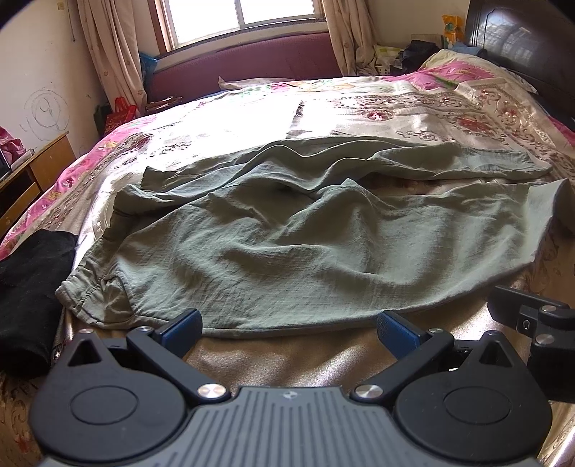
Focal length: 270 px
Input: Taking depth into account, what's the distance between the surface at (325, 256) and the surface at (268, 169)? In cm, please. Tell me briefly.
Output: ~15.9 cm
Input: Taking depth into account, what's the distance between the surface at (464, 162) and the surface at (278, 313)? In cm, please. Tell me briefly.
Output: ~39.4 cm
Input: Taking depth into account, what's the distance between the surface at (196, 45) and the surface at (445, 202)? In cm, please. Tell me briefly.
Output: ~236.3 cm
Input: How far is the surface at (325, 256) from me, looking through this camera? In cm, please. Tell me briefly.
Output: The depth is 24.6 cm.
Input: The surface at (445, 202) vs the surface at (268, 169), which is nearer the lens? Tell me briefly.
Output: The surface at (445, 202), it seems.
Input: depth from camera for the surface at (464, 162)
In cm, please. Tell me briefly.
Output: Depth: 36.3 cm.
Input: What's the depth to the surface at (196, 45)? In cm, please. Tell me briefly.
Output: Looks like 166.1 cm.
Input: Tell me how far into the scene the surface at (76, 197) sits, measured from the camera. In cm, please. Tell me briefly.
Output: It's about 55.5 cm away.
